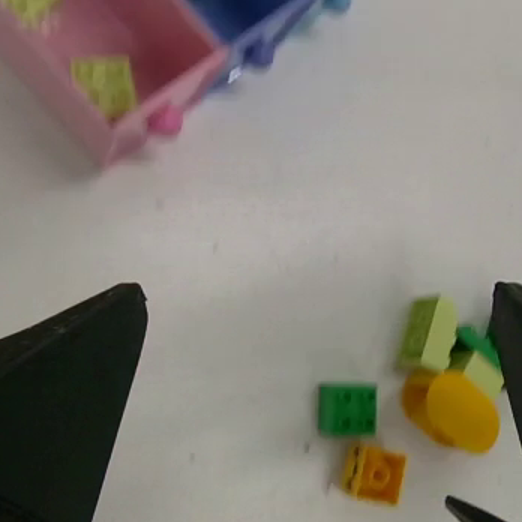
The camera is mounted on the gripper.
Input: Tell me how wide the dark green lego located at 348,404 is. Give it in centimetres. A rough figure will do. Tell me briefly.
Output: Just about 4 cm.
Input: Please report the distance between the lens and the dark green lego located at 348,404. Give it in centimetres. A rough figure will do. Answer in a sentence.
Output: The dark green lego located at 348,404 sits about 35 cm away.
